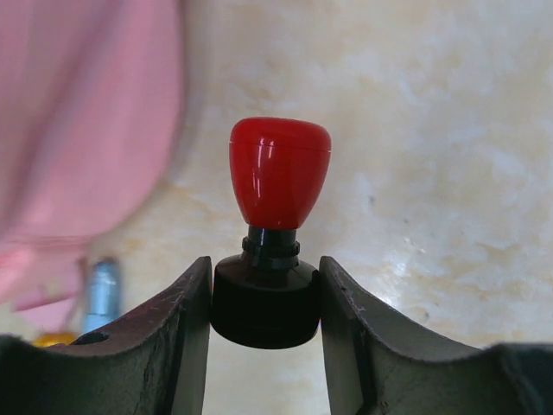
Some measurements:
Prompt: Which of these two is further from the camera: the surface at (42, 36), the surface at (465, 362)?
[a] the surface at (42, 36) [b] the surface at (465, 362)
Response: [a]

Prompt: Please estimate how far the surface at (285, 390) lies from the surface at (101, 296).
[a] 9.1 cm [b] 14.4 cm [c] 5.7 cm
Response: [b]

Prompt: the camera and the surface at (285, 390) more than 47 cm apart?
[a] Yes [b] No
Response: [b]

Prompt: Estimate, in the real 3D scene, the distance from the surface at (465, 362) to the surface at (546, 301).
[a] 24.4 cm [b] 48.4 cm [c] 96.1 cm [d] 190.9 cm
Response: [a]

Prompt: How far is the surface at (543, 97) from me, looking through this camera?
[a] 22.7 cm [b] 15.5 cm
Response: [a]

